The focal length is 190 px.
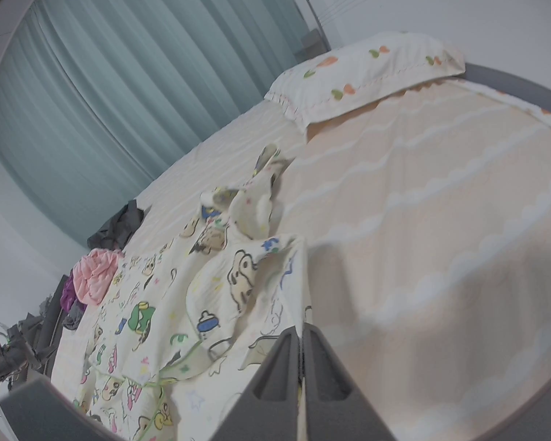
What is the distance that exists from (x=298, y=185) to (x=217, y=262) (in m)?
0.138

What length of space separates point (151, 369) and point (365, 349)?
0.635 ft

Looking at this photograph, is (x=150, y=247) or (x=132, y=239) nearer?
(x=150, y=247)

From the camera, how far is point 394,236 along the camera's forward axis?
12.9cm

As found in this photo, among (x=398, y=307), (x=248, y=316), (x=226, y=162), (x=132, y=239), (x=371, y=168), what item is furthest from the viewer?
(x=132, y=239)

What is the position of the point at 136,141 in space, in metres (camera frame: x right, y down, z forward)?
(-1.146, -0.646, 1.298)

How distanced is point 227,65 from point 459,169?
149.3 cm

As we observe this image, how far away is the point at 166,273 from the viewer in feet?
0.770

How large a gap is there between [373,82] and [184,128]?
1.438 metres

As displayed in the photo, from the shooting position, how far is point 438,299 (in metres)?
0.087

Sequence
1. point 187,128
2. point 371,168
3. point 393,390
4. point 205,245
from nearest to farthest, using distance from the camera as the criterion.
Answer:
point 393,390
point 371,168
point 205,245
point 187,128

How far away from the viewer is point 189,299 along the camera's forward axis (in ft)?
0.507

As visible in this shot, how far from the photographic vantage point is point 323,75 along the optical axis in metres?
0.294

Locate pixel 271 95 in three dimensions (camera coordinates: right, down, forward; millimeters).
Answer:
(-26, -553, 757)

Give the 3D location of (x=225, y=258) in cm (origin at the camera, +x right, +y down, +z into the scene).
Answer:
(-4.2, 3.1, 15.7)

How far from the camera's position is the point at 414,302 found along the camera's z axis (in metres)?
0.095

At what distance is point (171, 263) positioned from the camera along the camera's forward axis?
0.791 ft

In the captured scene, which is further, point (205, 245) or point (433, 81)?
point (433, 81)

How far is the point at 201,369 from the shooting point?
0.416 ft

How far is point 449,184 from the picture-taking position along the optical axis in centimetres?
12.8

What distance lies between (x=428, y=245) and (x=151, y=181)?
192.3 cm

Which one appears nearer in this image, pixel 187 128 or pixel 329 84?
pixel 329 84

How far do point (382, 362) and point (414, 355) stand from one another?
20 millimetres
